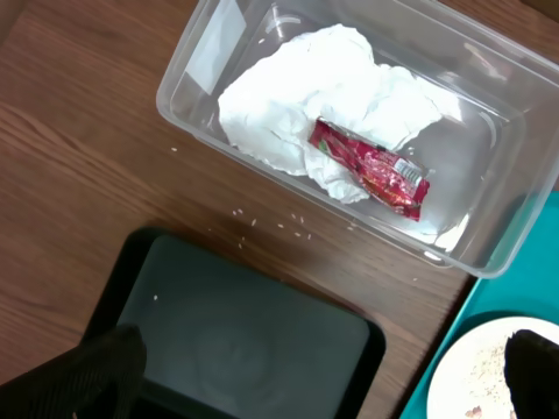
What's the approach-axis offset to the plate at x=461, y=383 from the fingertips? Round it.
Roughly 0.20 m ahead of the tips.
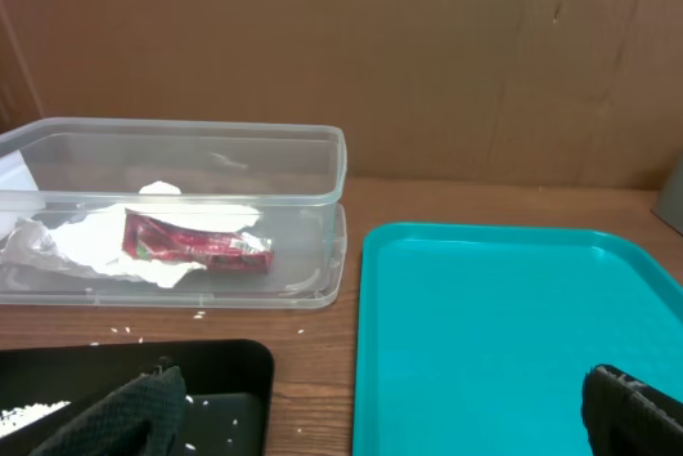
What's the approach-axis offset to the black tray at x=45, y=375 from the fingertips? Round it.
Roughly 0.12 m ahead of the tips.
